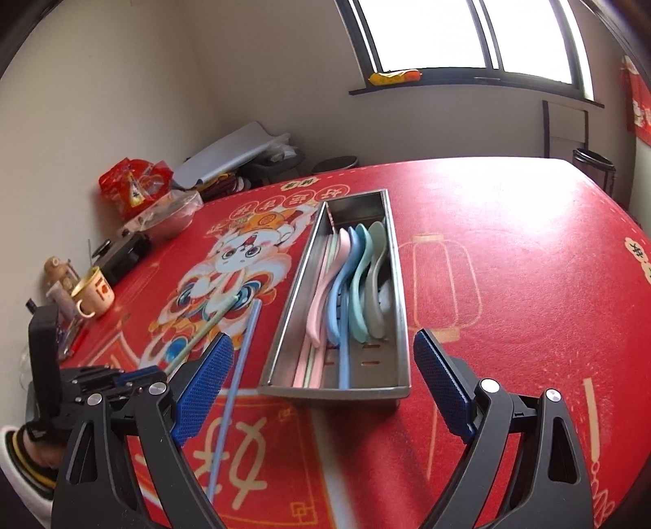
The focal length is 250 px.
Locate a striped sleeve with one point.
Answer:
[25, 456]

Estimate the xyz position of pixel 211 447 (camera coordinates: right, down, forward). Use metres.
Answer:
(-0.090, 0.146, 0.156)

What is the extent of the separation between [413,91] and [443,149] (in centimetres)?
32.9

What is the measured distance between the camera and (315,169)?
1.145 metres

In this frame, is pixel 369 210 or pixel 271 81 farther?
pixel 271 81

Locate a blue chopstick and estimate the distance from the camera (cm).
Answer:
[238,379], 20.5 cm

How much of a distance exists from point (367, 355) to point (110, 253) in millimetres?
710

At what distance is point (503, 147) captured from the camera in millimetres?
909

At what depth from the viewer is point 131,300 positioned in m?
0.401

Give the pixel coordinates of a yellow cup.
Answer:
[94,295]

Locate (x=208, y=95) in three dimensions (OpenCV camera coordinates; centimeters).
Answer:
(-65.9, -102.8, 110.3)

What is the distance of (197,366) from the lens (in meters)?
0.086

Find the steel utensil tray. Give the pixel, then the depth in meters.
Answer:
(281, 326), 0.190 meters

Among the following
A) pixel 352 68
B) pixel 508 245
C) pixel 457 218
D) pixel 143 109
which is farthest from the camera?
pixel 352 68

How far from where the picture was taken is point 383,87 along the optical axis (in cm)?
92.8

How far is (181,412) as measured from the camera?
0.064 meters

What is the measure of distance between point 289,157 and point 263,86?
502 mm

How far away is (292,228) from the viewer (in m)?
0.410

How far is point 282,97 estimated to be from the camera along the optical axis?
3.547 feet

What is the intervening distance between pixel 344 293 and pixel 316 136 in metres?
1.199

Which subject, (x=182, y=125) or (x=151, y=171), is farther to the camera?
(x=182, y=125)
